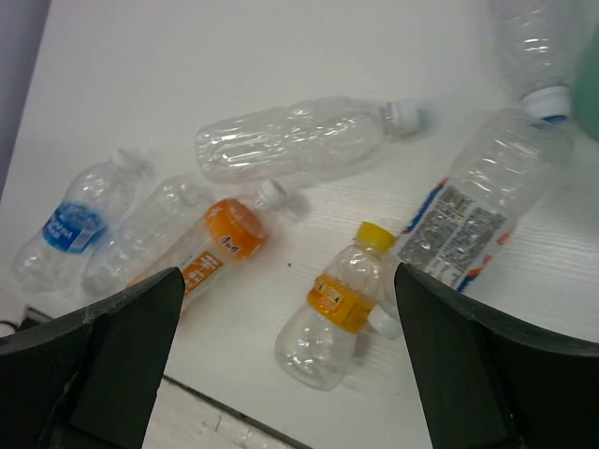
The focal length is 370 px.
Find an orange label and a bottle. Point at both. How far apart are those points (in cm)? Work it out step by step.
Orange label: pixel (346, 309), depth ≈ 30.5 cm
Bottle: pixel (314, 345), depth ≈ 32.4 cm
Gap in the image plane ≈ 4.4 cm
Depth gap = 32.4 - 30.5 = 1.9 cm
Straight-line distance = √(gap in the image plane² + depth gap²) = √(4.4² + 1.9²) = 4.8 cm
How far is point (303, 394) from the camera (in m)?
0.361
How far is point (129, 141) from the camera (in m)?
0.507
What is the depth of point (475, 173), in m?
0.283
